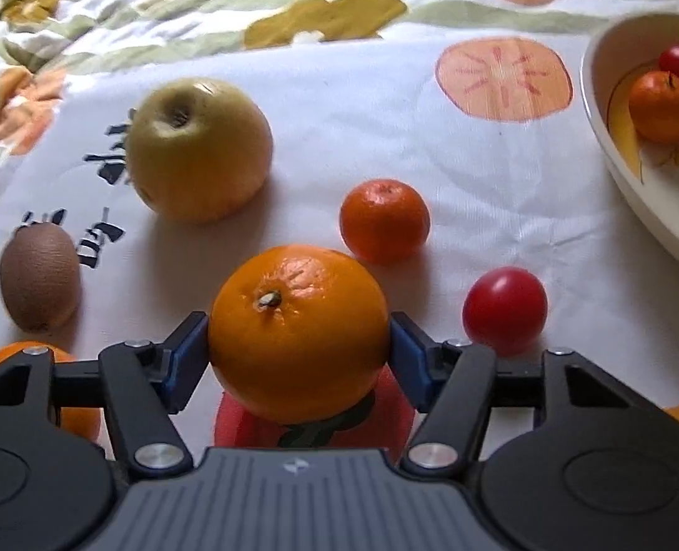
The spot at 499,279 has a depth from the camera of 16.2 cm.
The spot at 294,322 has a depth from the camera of 11.6 cm.
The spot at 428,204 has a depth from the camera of 21.1 cm.
